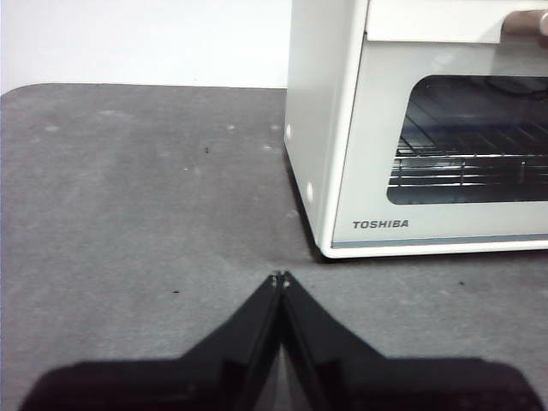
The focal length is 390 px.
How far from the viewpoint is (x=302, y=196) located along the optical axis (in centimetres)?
33.4

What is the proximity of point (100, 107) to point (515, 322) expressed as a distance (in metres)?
0.580

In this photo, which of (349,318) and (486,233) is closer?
(349,318)

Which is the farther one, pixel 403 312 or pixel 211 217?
pixel 211 217

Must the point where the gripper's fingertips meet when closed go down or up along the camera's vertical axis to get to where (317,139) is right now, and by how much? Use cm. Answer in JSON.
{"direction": "up", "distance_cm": 7.8}

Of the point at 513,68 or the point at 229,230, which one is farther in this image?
the point at 229,230

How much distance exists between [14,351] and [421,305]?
26.5 centimetres

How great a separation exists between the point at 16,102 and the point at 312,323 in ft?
2.181

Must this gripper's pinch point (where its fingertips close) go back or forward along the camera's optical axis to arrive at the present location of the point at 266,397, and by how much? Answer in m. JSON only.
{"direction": "back", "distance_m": 0.025}

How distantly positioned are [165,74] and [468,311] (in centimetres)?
60.6

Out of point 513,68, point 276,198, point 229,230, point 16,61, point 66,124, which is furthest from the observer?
point 16,61

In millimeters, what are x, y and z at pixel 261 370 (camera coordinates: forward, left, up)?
(88, 4, -37)

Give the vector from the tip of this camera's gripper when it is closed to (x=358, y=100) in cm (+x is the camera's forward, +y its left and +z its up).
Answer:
(9.8, -4.3, 9.0)

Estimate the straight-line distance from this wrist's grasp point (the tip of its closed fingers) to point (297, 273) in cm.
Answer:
18.1

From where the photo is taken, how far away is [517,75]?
8.76 inches

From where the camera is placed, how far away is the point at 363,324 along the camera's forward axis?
0.263 meters

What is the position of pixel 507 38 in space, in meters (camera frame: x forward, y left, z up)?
(0.208, -0.121, 0.090)

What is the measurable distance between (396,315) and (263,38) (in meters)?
0.545

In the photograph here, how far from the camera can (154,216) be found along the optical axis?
35.6 centimetres

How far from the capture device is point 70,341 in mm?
241

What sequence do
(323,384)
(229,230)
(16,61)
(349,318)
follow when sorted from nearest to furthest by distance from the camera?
(323,384), (349,318), (229,230), (16,61)

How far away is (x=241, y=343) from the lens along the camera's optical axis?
8.4 centimetres

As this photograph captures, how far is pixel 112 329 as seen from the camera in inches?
9.83

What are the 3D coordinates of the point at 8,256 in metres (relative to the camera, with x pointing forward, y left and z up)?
(0.301, 0.210, -0.039)

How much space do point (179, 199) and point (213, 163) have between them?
0.085 metres

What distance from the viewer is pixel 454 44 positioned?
0.209m

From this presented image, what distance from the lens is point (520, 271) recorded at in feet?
1.040
